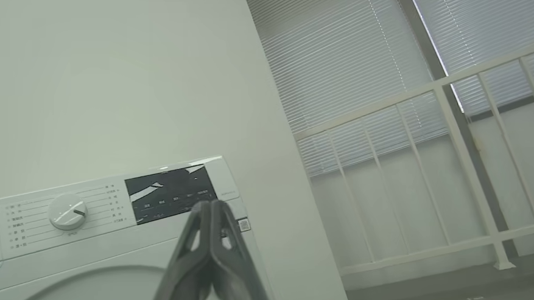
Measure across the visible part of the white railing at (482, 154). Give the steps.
Physical span ~ 92.3 cm
Edge pixels: (452, 74), (513, 237)
Span in the image = sqrt((513 - 452)**2 + (237 - 74)**2) = 174 px
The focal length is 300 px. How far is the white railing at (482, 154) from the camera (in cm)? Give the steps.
Depth = focal length * physical span / span in the image = 300 * 92.3 / 174 = 159.1 cm
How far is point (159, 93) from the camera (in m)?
1.151
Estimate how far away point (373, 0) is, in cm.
167.1
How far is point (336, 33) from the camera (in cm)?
177.0
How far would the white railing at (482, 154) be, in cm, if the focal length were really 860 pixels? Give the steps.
Depth = focal length * physical span / span in the image = 860 * 92.3 / 174 = 456.2 cm
